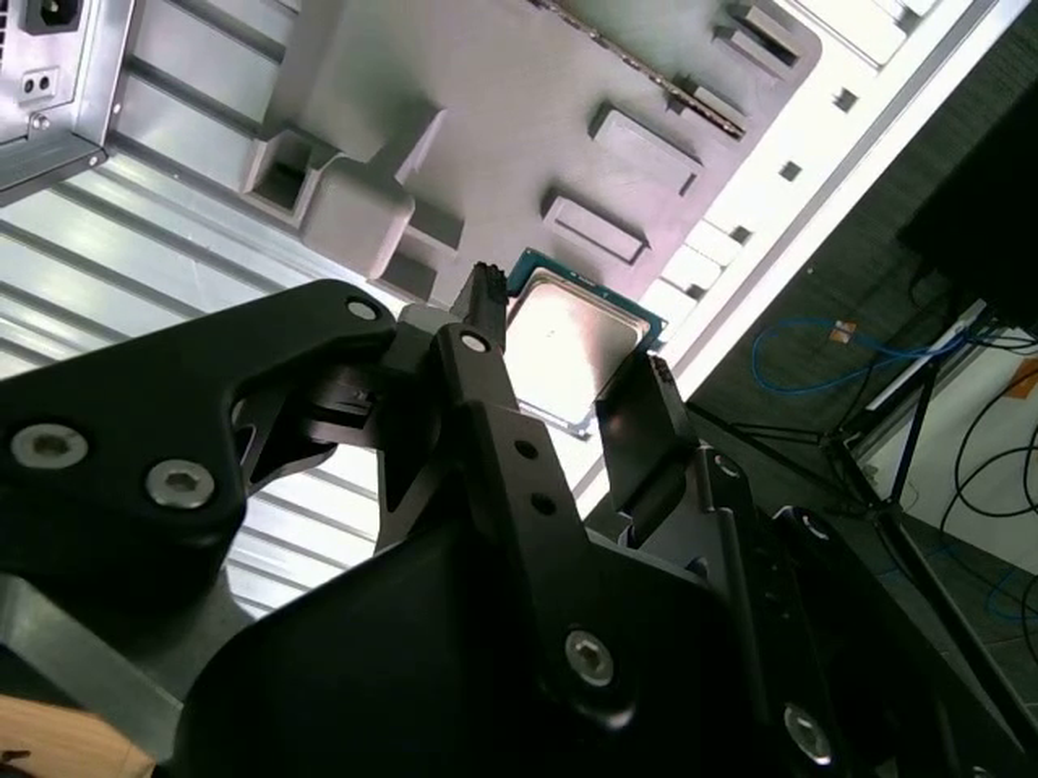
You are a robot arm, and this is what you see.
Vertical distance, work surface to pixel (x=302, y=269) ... 0 inches
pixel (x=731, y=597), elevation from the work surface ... 11 inches
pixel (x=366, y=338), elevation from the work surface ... 10 inches
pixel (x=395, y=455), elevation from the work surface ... 10 inches
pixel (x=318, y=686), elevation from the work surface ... 12 inches
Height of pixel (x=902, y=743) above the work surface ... 11 inches
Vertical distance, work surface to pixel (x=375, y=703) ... 12 inches
